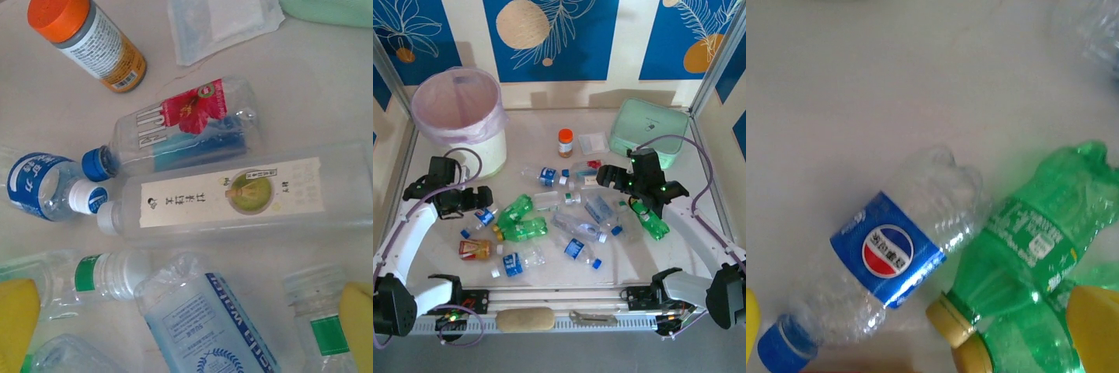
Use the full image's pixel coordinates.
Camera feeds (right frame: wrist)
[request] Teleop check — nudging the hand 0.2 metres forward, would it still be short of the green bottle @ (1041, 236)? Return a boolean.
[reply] False
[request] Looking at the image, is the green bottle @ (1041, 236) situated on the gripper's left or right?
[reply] right
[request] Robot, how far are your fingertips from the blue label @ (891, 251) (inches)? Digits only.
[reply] 2.7
